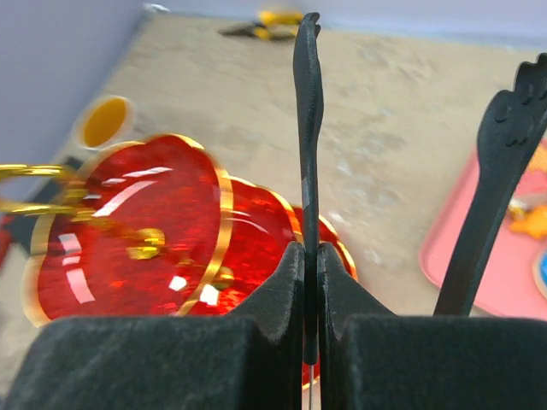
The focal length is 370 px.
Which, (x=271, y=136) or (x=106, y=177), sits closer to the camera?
(x=106, y=177)

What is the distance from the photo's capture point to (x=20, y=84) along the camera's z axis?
2.275 ft

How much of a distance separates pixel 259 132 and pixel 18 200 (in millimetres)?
469

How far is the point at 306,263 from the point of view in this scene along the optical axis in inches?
4.62

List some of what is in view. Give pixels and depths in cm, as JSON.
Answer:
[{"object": "pink tray", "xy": [506, 299], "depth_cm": 36.6}]

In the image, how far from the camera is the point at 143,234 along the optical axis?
279 millimetres

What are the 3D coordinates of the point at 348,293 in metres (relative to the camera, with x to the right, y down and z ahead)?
(0.019, 0.022, 0.090)

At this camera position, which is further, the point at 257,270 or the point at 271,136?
the point at 271,136

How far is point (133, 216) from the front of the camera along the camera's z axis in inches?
11.41

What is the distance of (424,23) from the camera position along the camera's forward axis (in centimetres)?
55.2

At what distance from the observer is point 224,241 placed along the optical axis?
0.775 feet

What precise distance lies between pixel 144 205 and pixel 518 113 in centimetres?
25.2

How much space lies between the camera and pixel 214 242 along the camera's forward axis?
9.48 inches

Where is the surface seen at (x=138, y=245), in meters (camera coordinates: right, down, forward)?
(-0.095, 0.029, 0.278)

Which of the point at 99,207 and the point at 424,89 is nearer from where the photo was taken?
the point at 99,207

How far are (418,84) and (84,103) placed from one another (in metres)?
0.644

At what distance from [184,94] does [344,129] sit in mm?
309

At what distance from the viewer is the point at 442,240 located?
41.5 centimetres
